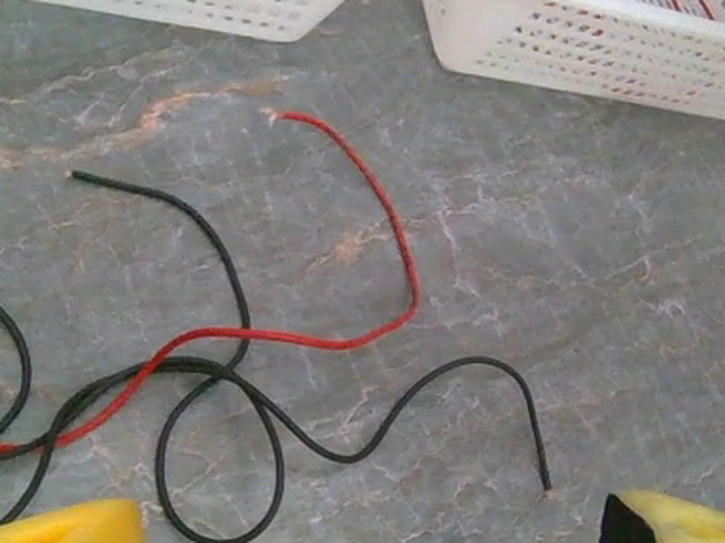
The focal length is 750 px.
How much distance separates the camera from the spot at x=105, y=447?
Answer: 28.3 cm
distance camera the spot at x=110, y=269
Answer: 31.5 cm
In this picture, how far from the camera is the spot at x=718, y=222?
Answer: 49.2 cm
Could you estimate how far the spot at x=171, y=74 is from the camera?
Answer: 37.1 cm
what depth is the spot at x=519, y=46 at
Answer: 41.1 cm
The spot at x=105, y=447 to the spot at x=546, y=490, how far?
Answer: 19.9 cm
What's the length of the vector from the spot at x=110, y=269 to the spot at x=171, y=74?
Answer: 11.4 cm
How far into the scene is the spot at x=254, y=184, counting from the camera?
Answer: 36.2 cm
